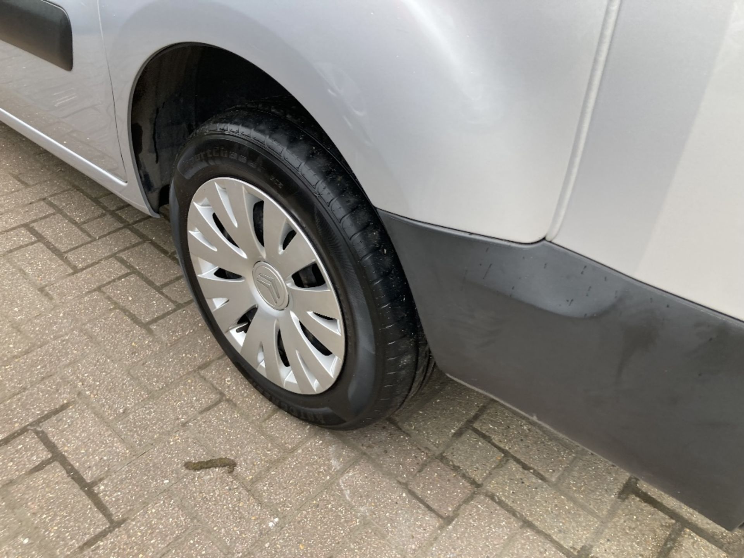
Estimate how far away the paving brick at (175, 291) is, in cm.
232.2
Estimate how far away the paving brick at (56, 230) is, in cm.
258.8
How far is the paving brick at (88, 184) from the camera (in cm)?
293.0
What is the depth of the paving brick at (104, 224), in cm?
264.8
